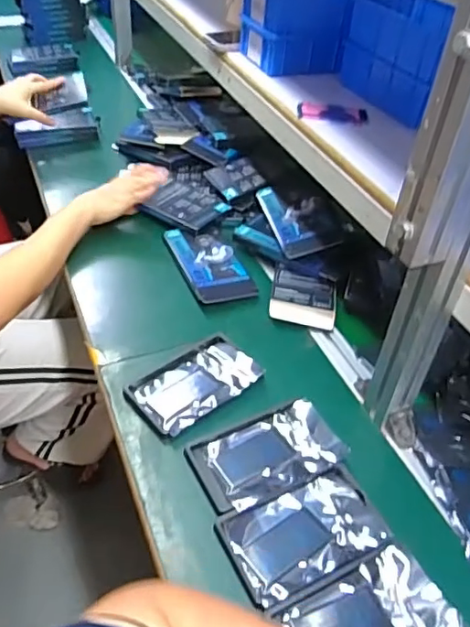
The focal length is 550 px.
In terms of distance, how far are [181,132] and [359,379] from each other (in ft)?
2.028

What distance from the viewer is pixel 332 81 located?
0.879m

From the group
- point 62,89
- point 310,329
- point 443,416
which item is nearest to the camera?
point 443,416

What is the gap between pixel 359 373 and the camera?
2.396ft

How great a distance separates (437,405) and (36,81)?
952 mm

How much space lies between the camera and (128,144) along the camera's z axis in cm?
109.3

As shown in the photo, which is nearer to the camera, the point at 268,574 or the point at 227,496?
the point at 268,574

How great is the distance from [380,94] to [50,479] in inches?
41.07

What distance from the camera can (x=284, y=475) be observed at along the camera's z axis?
60.0 cm

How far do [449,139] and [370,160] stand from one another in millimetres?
305

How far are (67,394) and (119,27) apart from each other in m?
0.947

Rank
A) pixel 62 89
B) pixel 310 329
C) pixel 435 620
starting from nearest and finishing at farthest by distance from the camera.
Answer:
pixel 435 620, pixel 310 329, pixel 62 89

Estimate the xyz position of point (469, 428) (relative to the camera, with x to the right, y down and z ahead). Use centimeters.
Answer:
(28.3, 13.9, 66.3)

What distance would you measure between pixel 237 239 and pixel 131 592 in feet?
1.957

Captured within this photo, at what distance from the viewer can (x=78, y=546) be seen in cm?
124.6

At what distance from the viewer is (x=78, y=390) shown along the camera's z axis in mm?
1031

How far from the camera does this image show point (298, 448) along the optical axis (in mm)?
636

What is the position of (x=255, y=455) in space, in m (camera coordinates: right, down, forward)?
(0.023, 0.161, 0.623)

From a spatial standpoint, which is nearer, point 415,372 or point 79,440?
point 415,372

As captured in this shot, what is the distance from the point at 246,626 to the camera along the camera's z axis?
1.240 ft

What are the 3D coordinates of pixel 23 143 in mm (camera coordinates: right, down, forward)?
(-430, -346, 1114)

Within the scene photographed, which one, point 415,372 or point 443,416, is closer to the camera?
point 415,372

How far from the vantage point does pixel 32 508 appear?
1267mm
